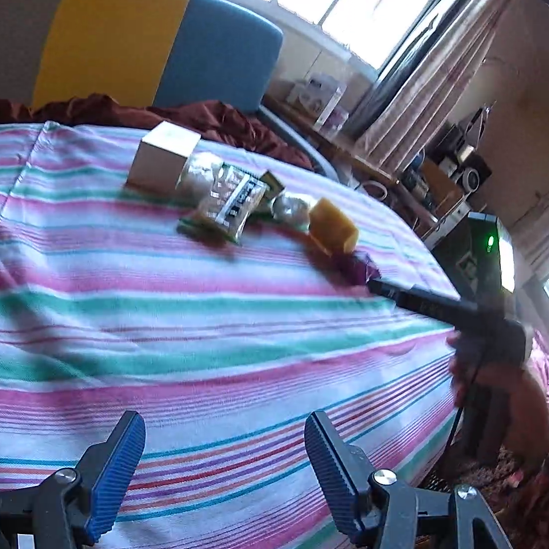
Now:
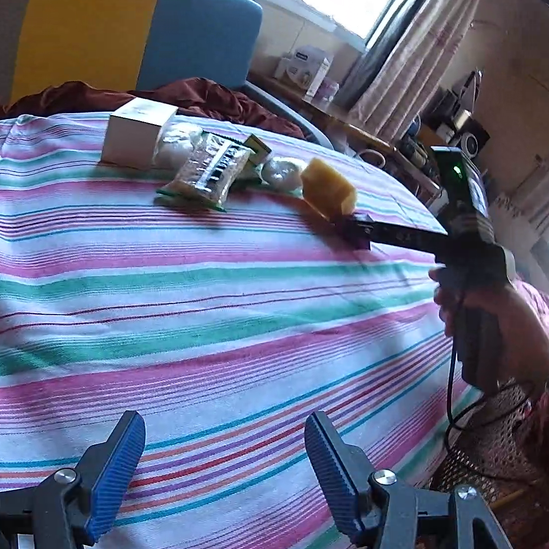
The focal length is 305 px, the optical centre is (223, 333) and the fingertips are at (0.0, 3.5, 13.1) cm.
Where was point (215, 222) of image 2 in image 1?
[231, 254]
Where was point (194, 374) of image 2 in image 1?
[212, 392]
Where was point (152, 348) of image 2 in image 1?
[177, 367]
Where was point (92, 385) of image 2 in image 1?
[125, 397]
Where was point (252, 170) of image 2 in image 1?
[266, 205]
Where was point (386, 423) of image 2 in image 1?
[370, 445]
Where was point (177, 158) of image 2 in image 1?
[199, 188]
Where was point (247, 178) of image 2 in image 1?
[261, 212]
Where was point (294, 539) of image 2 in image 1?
[290, 537]
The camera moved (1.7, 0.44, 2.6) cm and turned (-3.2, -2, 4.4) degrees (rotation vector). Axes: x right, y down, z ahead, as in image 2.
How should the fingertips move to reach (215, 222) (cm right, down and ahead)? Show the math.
Match in image 1: (231, 254)
Lens distortion: small
Without the rotation = (231, 254) rotated by (3.2, 2, -4.4) degrees = (235, 235)
Parallax in x = 235 - 215 = 20 px
Pixels from centre = 235 - 223 = 12 px
Depth = (focal length × move right - pixels from centre × move ahead) / parallax = (305 × 1.7 - 12 × 2.6) / 20 = (518.5 - 31.2) / 20 = 487.3 / 20 = 24.4 cm
Right of the camera ≈ -0.7 cm
Down from the camera ≈ -9.3 cm
Offset = (right, down, depth) - fingertips = (-0.7, -9.3, 24.4) - (0.0, 3.5, 13.1) = (-0.7, -12.8, 11.3) cm
Between the fingers? no
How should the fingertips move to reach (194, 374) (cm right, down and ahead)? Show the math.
Match in image 1: (212, 392)
Lens distortion: small
Without the rotation = (212, 392) rotated by (3.2, 2, -4.4) degrees = (227, 375)
Parallax in x = 227 - 194 = 33 px
Pixels from centre = 227 - 223 = 4 px
Depth = (focal length × move right - pixels from centre × move ahead) / parallax = (305 × 1.7 - 4 × 2.6) / 33 = (518.5 - 10.4) / 33 = 508.1 / 33 = 15.4 cm
Right of the camera = (x - centre x) × depth / focal length = (194 - 223) × 15.4 / 305 = -1.5 cm
Down from the camera = (y - centre y) × depth / focal length = (374 - 333) × 15.4 / 305 = 2.1 cm
Offset = (right, down, depth) - fingertips = (-1.5, 2.1, 15.4) - (0.0, 3.5, 13.1) = (-1.5, -1.4, 2.3) cm
Between the fingers? no
